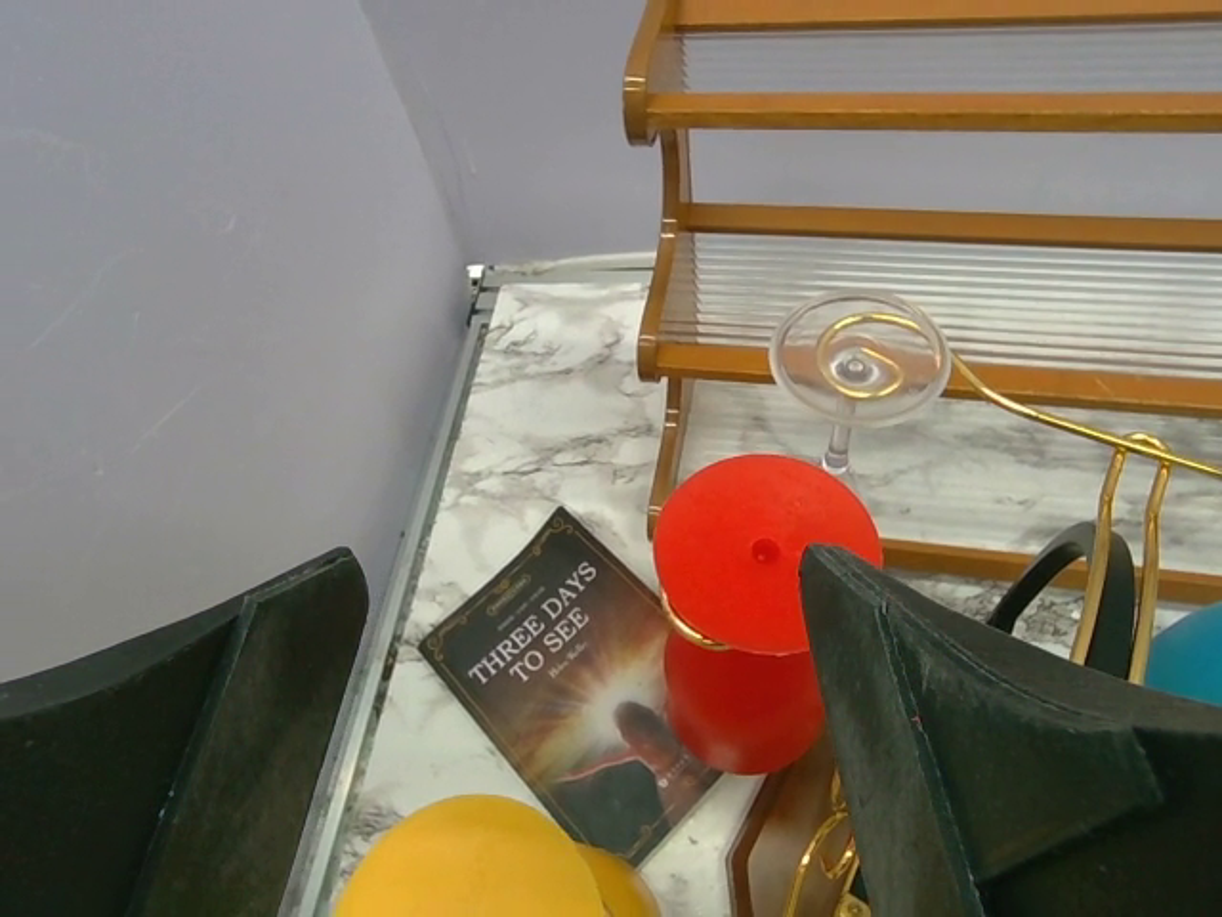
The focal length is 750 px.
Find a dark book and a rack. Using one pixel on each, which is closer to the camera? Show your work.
Dark book: pixel (548, 658), depth ≈ 50.8 cm
Rack: pixel (1045, 300), depth ≈ 45.0 cm
Depths: 45.0 < 50.8
Closer to the camera: rack
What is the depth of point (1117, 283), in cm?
44.1
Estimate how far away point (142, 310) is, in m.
0.353
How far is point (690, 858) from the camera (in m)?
0.440
